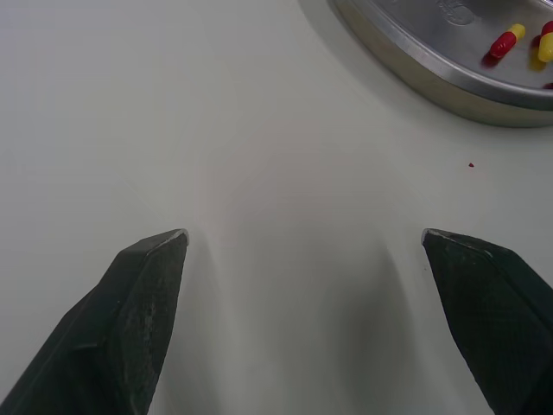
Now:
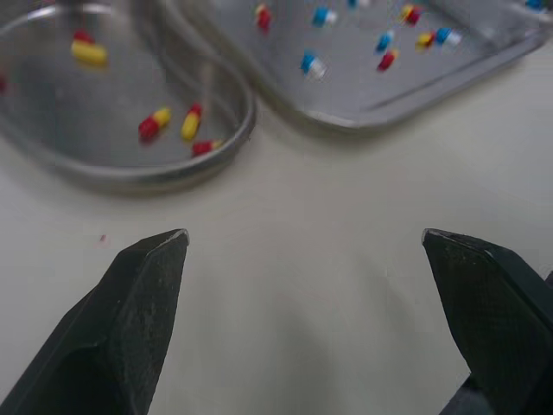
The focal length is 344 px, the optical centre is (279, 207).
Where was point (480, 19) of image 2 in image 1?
out of view
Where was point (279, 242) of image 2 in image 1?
out of view
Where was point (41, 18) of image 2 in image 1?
out of view
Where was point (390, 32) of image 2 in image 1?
out of view
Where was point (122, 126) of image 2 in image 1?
[469, 41]
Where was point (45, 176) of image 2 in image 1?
[406, 88]
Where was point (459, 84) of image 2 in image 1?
out of view
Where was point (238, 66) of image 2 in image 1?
out of view
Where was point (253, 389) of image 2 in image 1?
out of view
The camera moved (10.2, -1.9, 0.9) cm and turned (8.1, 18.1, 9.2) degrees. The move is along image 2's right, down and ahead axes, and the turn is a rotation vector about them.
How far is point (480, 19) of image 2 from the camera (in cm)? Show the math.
Same point in image 1: out of view, so can't triangulate
Depth ≈ 34.5 cm
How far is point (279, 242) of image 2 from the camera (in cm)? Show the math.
Same point in image 1: out of view, so can't triangulate
Depth ≈ 16.2 cm
